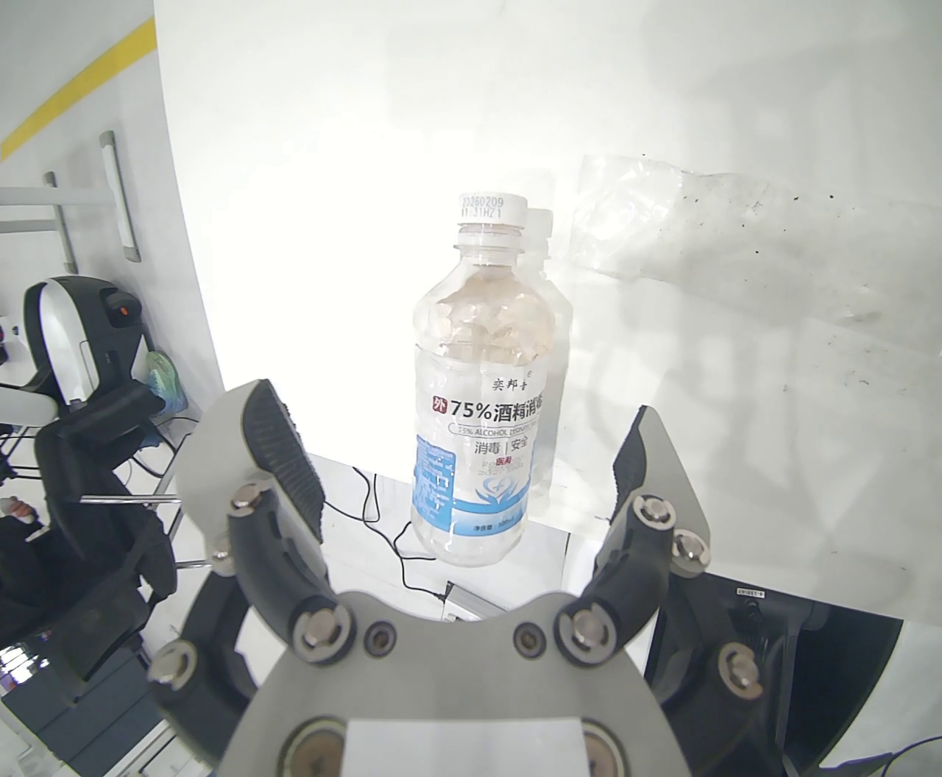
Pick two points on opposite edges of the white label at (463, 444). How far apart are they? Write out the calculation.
Real size ≈ 5.6 cm
Edge pixels: (416, 440), (532, 450)
Size in pixels = √((532 - 416)² + (450 - 440)²) = 116 px
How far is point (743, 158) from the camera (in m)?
0.130
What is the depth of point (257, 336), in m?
0.289
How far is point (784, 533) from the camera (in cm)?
16.9
